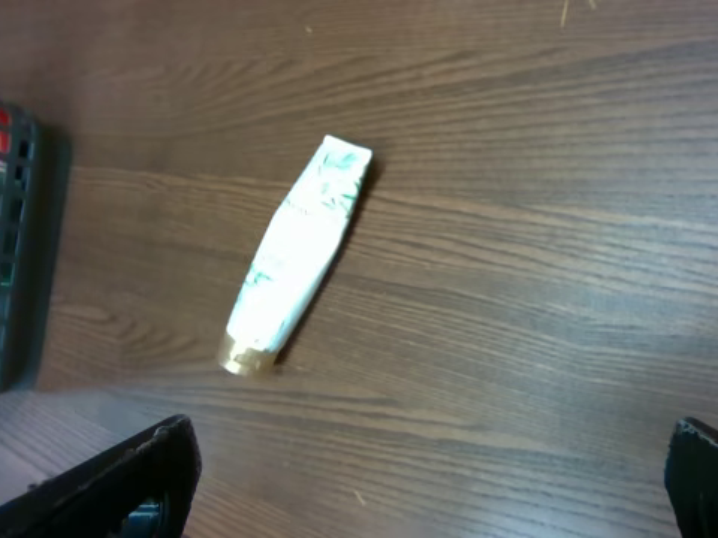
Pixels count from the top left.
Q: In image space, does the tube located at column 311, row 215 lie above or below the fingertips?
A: above
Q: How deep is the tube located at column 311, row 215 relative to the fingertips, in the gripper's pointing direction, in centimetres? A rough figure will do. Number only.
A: 31
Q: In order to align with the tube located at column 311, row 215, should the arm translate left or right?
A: left
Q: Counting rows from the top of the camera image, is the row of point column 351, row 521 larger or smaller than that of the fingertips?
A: larger
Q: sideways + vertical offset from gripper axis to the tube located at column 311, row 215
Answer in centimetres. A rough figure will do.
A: 10 left and 6 down
